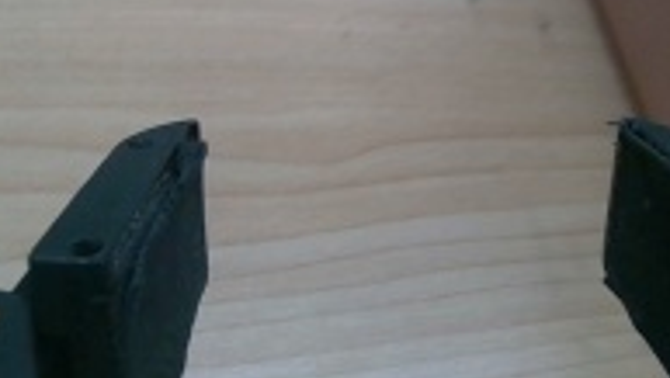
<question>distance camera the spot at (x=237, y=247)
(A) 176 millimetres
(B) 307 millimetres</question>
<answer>(A)</answer>
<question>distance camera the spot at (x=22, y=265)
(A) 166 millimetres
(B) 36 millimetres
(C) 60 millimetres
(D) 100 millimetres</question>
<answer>(A)</answer>
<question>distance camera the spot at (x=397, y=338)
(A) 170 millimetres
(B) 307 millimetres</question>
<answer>(A)</answer>
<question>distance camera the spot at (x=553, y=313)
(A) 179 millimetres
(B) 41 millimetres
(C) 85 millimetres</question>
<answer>(A)</answer>
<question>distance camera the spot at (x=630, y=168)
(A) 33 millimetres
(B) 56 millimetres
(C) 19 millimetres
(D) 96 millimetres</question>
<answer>(D)</answer>
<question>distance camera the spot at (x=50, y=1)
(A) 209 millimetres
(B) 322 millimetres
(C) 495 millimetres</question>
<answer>(A)</answer>
